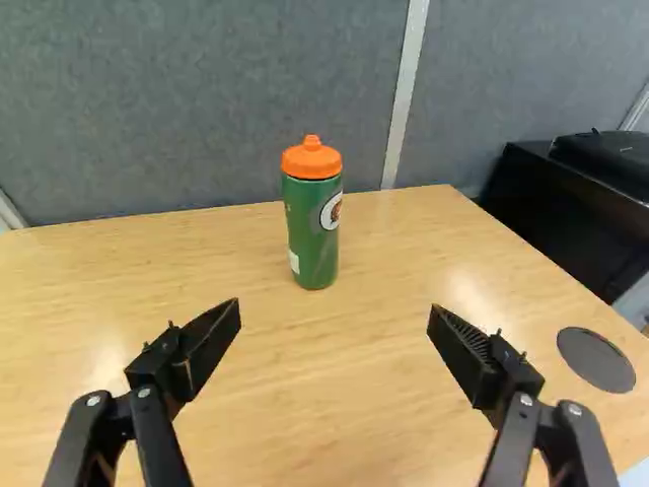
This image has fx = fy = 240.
**How wide is the green bottle, so I know how far to open the claw?**
approximately 6.7 cm

**How long is the green bottle?**
approximately 21.2 cm

**camera to the green bottle distance pls**
approximately 30.8 cm

**Could you estimate how far the grey partition is from the camera?**
approximately 45.8 cm

**Camera distance of the counter?**
approximately 25.6 cm

**Find the real distance, not the image one, between the green bottle and the counter.**
approximately 22.3 cm

